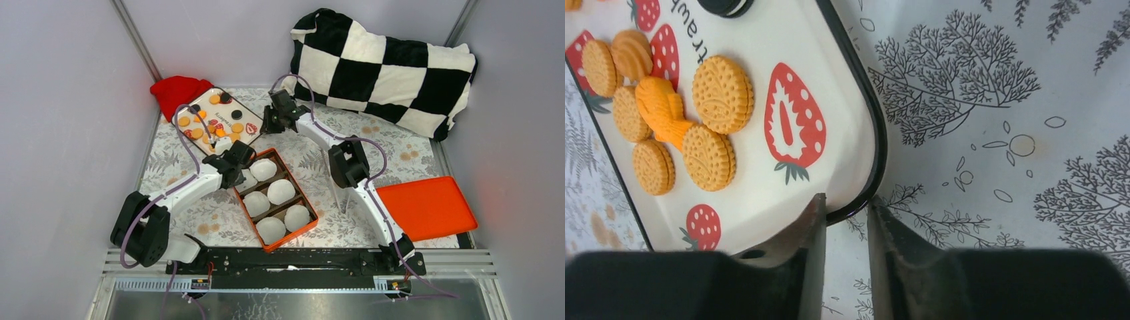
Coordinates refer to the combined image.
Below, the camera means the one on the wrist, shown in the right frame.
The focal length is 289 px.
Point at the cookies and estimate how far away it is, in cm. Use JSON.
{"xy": [721, 94], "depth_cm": 17.8}
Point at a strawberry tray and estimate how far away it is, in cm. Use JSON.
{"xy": [817, 53], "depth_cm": 15.1}
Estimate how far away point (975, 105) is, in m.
0.120
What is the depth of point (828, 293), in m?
0.183
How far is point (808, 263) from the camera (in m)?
0.079
